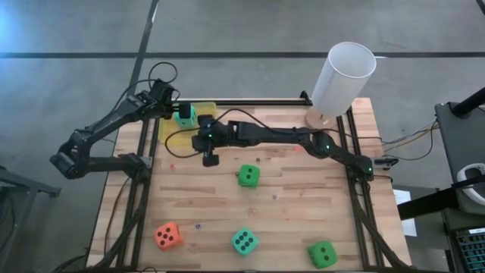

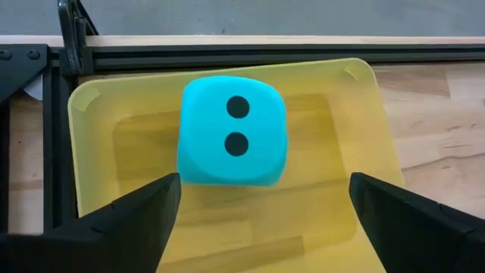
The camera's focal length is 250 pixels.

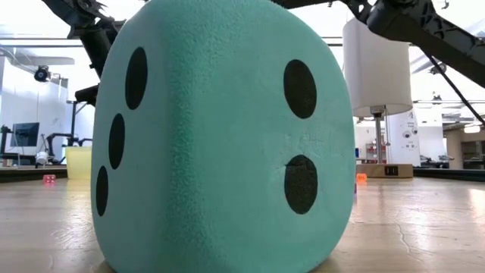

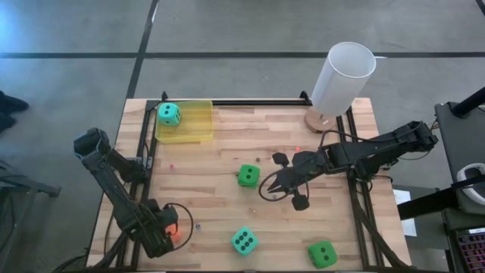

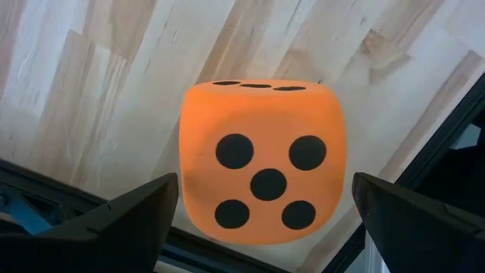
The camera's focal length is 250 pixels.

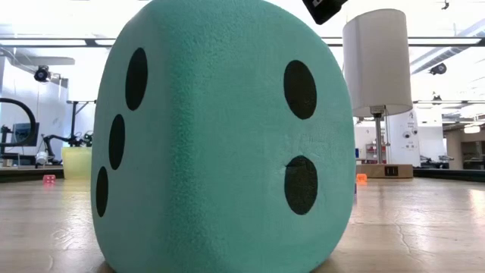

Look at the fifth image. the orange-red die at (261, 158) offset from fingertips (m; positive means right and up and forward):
-0.003, 0.010, 0.002
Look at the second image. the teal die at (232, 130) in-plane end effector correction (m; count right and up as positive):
-0.019, 0.002
